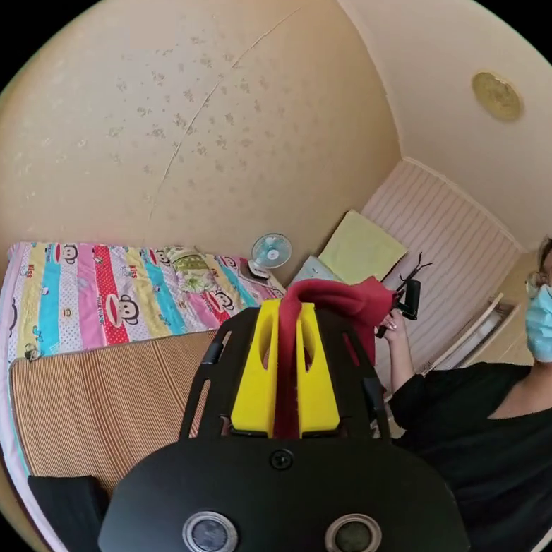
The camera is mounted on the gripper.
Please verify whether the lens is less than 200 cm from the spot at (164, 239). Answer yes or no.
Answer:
yes
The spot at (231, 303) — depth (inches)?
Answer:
56.5 in
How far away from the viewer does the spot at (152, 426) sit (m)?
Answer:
0.516 m
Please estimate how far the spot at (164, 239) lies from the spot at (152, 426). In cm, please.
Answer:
129.5 cm
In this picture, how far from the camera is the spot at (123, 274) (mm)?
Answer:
1051 mm
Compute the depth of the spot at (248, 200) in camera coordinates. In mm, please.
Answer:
1644 mm
